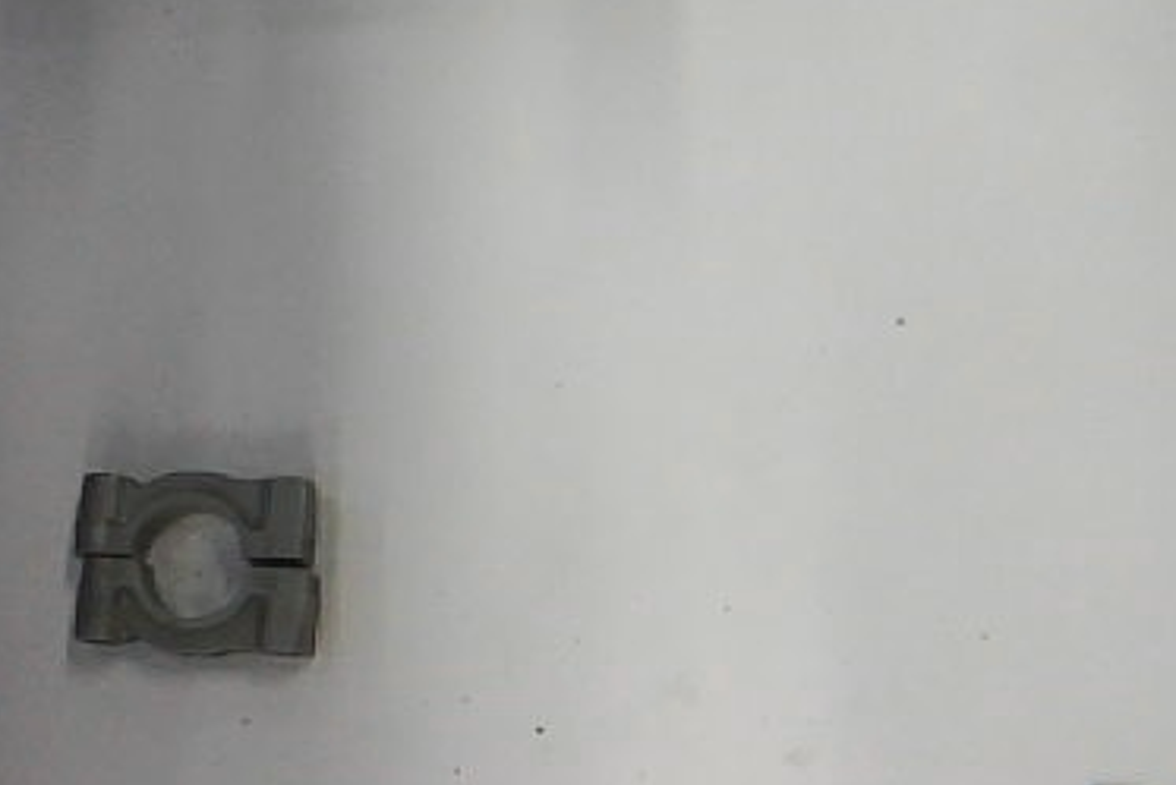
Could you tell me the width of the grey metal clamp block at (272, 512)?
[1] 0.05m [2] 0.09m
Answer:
1
